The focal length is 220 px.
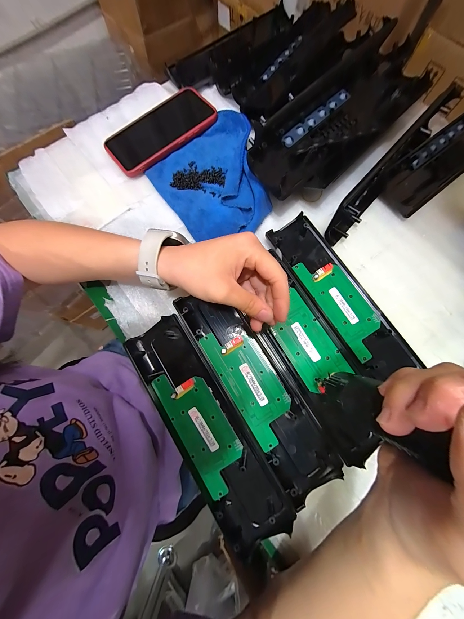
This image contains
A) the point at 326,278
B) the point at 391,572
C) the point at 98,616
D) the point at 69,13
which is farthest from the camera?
the point at 69,13

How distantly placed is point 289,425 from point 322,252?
0.22 m

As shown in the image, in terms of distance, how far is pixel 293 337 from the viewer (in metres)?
0.26

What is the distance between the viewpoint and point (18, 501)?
0.541 ft

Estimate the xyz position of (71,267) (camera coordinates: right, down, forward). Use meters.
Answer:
(-0.171, -0.044, 0.236)

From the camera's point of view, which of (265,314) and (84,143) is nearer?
(265,314)

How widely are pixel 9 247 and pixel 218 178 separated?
263mm

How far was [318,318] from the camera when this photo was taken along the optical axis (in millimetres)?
266

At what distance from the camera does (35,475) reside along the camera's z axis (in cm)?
18.3

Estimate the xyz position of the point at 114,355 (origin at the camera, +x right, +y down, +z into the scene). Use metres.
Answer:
(-0.224, 0.086, 0.420)

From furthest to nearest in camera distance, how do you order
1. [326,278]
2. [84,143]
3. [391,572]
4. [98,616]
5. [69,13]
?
[69,13]
[84,143]
[326,278]
[98,616]
[391,572]

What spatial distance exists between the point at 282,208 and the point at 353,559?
1.127 ft

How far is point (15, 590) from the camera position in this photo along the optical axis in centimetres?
13.3

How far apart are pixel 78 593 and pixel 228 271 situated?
0.26m

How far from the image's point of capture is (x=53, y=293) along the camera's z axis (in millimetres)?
659

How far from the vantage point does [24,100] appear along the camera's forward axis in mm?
914

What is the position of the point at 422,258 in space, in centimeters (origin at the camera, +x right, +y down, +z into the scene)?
(25.2, -6.8, 29.3)

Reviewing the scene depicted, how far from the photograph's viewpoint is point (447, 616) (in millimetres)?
207

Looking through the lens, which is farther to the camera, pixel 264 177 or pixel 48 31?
pixel 48 31

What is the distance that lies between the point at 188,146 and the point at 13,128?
1113mm

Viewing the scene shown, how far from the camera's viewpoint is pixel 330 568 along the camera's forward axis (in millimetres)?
150

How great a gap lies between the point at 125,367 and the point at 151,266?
0.26 m

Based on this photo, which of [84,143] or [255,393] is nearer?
[255,393]
